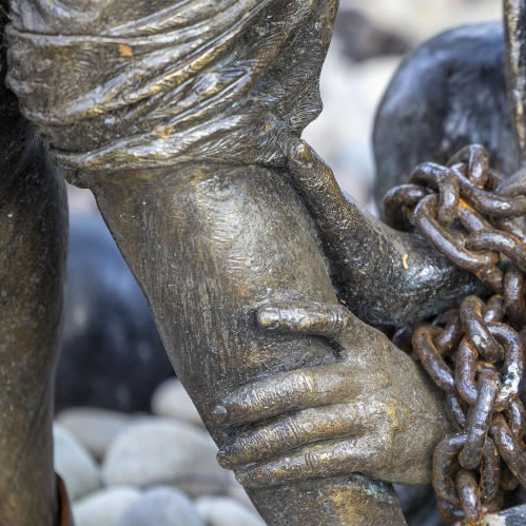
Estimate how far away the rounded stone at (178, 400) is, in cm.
195.9
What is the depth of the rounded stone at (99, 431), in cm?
192.7
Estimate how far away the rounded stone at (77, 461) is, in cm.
176.2
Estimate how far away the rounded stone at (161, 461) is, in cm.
179.2
